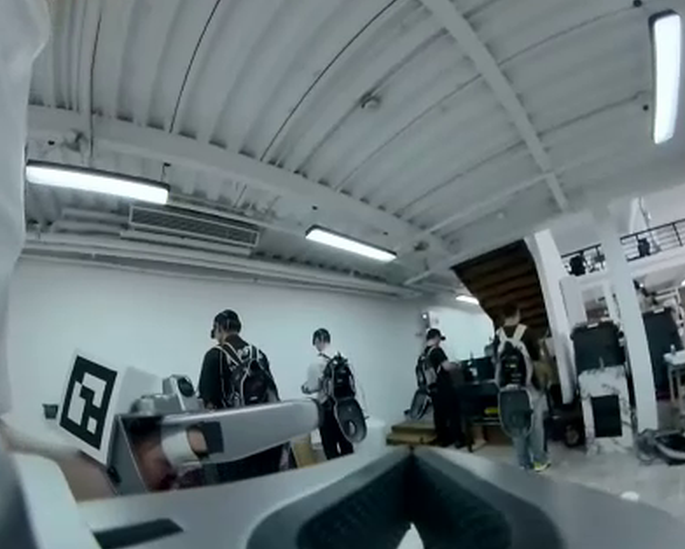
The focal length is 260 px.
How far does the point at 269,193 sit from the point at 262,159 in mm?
424

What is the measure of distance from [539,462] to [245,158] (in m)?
3.648

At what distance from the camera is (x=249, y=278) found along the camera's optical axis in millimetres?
3429

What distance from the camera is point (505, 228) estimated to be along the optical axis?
292.4 centimetres

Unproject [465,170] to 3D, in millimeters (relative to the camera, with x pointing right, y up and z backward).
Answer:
(1108, 1026, -2260)

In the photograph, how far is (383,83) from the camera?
153.9cm

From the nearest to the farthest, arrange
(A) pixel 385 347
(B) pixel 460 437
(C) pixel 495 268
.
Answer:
(B) pixel 460 437 → (C) pixel 495 268 → (A) pixel 385 347

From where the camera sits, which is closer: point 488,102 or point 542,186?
point 488,102

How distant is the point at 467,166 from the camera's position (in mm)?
2214

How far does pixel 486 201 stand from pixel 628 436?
2704 millimetres

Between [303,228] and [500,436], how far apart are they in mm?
3497

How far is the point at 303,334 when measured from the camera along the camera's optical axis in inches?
145.21

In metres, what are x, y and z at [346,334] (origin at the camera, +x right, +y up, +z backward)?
(0.048, -0.928, -4.059)

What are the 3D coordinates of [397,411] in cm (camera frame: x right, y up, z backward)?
(84.8, -232.7, -402.4)

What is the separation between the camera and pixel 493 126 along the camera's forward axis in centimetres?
174.5

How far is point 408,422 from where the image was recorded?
12.609ft

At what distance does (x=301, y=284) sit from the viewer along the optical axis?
3801mm

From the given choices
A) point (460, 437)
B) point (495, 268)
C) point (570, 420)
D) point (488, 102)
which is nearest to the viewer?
point (488, 102)

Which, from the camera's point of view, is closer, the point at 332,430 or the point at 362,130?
the point at 362,130

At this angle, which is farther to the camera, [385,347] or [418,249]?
[385,347]

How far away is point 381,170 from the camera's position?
2.324m

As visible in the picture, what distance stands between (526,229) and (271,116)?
9.682ft

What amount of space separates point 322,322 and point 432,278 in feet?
7.035
